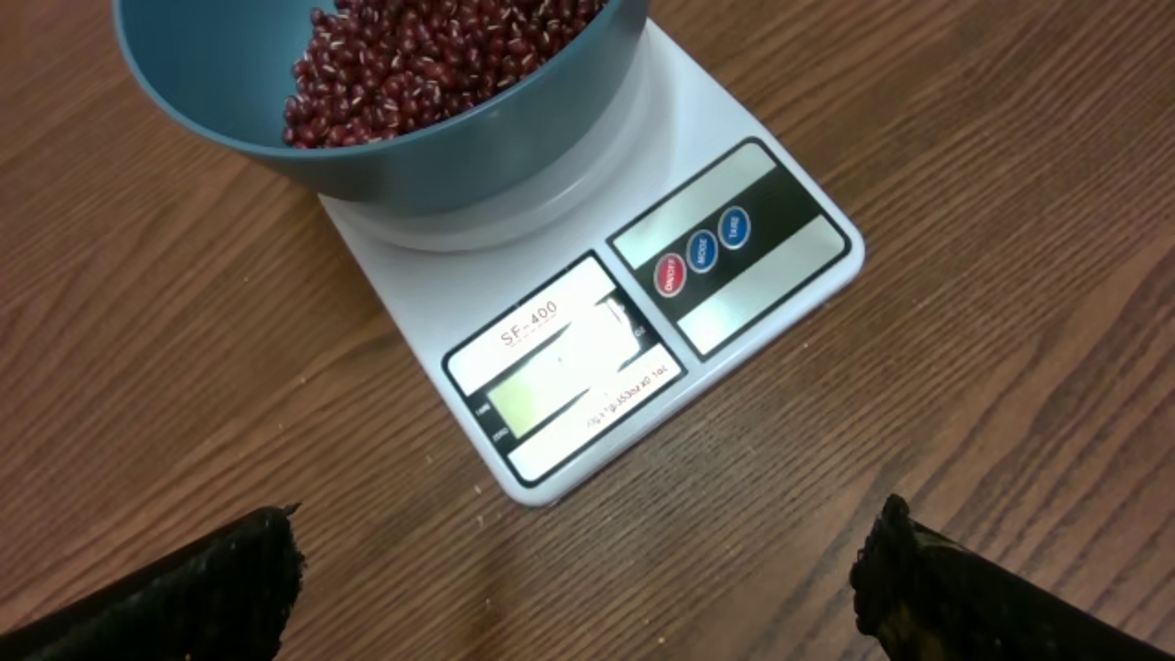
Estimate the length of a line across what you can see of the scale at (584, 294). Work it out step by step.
Physical size ~ 15.1 cm
Edge pixels: (420, 363), (764, 130)
Size in pixels = sqrt((764 - 420)**2 + (363 - 130)**2) = 415 px
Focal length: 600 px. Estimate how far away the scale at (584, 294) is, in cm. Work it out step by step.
Depth = focal length * physical size / size in pixels = 600 * 15.1 / 415 = 21.8 cm
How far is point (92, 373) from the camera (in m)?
0.257
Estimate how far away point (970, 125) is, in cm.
22.9
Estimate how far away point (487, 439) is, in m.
0.202
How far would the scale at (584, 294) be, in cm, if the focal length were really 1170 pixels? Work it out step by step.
Depth = focal length * physical size / size in pixels = 1170 * 15.1 / 415 = 42.6 cm
